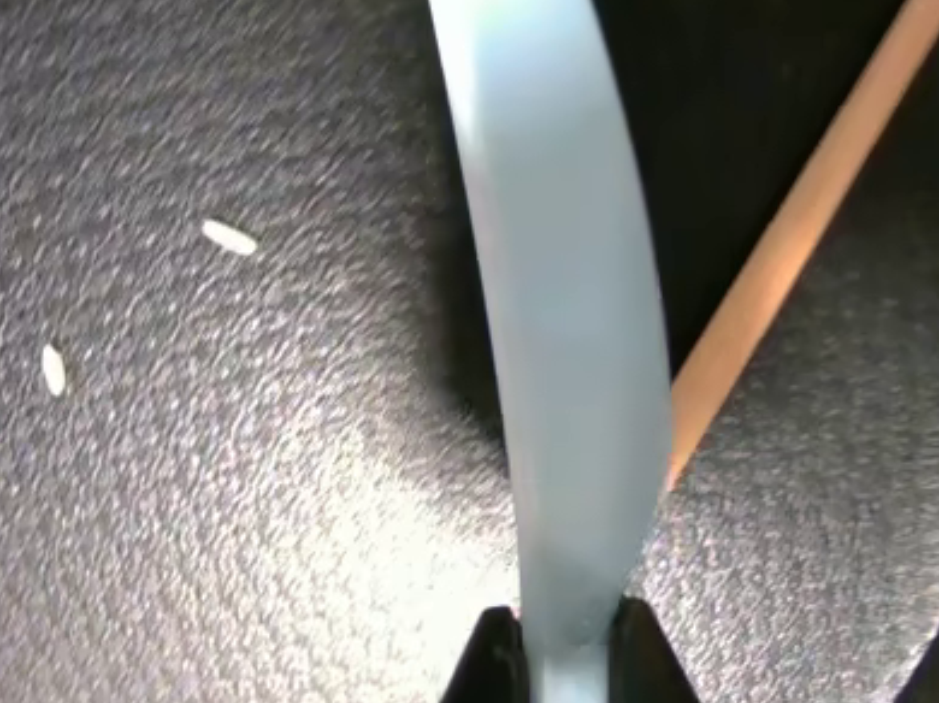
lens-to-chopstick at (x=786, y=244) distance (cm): 10.6
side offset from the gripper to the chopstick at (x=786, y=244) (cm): right by 2.9
